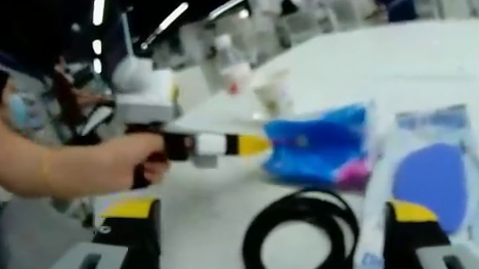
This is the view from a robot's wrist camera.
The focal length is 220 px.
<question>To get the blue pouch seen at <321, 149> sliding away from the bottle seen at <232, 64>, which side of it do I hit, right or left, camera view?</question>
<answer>left</answer>
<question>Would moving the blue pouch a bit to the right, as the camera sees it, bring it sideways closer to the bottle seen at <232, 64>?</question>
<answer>no</answer>
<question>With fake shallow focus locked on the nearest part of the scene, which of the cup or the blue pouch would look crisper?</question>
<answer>the blue pouch</answer>
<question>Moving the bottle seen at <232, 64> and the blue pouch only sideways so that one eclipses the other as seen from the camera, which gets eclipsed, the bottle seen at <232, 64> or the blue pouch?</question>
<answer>the bottle</answer>
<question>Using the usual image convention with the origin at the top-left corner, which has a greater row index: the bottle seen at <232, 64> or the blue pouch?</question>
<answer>the blue pouch</answer>
